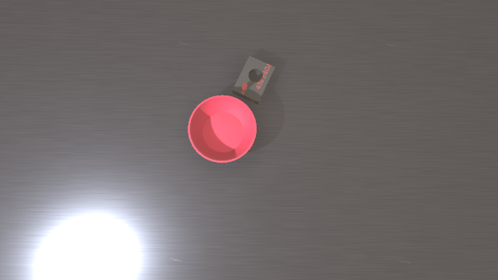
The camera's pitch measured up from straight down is 9 degrees.
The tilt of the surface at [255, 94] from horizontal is 1 degree.
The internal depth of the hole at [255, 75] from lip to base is 0.5 in.
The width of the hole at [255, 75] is 0.9 in.
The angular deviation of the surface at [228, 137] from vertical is 90 degrees.
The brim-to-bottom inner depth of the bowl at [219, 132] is 1.3 in.
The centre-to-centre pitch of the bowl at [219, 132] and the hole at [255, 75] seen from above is 4.1 in.
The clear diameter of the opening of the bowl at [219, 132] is 3.9 in.
